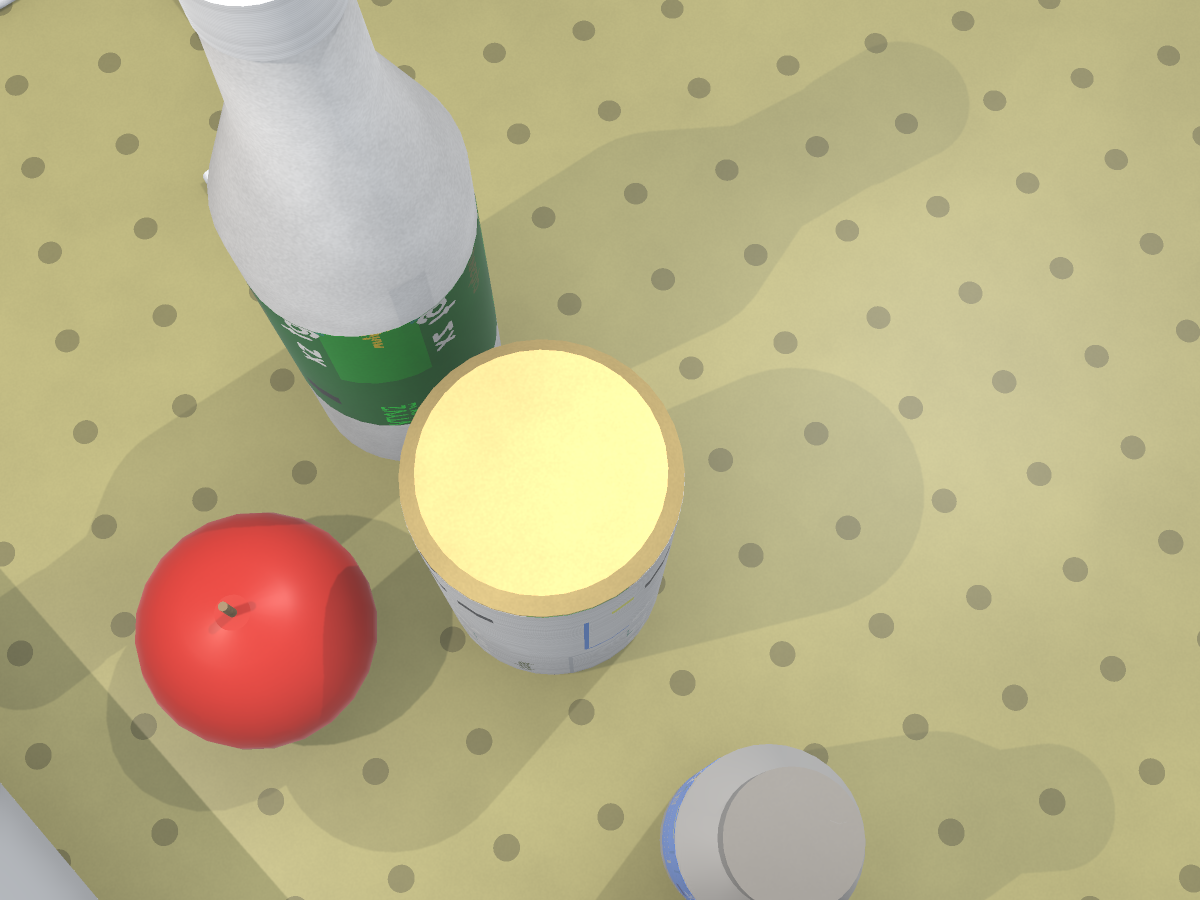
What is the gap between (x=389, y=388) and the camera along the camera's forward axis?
0.380 m

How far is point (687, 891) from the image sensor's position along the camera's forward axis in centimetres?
35.6

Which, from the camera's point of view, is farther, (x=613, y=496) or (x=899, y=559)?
(x=899, y=559)

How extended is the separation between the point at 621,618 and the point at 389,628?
4.04 inches

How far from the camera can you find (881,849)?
1.381ft

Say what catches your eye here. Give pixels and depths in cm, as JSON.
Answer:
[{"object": "can", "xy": [544, 501], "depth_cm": 32.3}]

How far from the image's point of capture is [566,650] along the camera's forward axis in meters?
0.379

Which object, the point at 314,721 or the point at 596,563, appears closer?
the point at 596,563

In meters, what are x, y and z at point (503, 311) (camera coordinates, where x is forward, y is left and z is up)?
(0.465, 0.031, 0.045)

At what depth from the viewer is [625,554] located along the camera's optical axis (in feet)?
1.049

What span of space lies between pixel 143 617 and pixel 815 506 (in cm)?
20.3

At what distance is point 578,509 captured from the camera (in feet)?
1.058

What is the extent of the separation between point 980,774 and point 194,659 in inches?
9.07

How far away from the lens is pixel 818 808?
0.991ft

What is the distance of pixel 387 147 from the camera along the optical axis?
0.960 ft

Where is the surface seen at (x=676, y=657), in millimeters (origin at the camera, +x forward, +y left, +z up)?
(436, -23, -63)

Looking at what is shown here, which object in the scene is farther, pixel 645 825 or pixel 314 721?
pixel 645 825

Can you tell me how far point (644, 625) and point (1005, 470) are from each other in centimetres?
12.5
